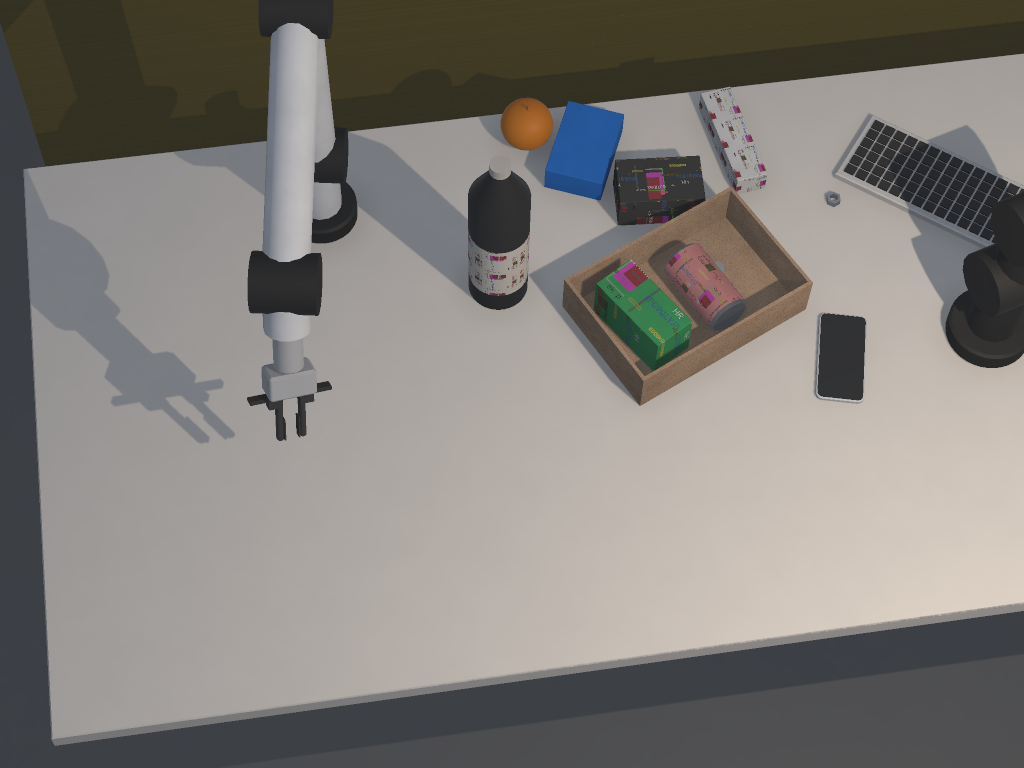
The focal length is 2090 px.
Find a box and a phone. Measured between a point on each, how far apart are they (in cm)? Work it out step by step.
Box: pixel (656, 188), depth ≈ 311.1 cm
Phone: pixel (841, 358), depth ≈ 303.7 cm
Offset across the image ≈ 36.7 cm
Depth offset = 311.1 - 303.7 = 7.4 cm
Total distance = sqrt(offset across the image^2 + depth offset^2) = sqrt(36.7^2 + 7.4^2) = 37.4 cm
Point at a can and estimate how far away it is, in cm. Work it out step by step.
Position in the image: (705, 287)
Edges: (676, 251), (733, 321)
Size in the image = sqrt((733 - 676)^2 + (321 - 251)^2) = 90 px
True size ≈ 13.3 cm
Distance from the camera = focal length * true size / size in the image = 2090 * 13.3 / 90 = 308.9 cm
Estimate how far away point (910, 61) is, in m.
3.665
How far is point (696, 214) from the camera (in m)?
3.093
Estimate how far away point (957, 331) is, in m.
3.031
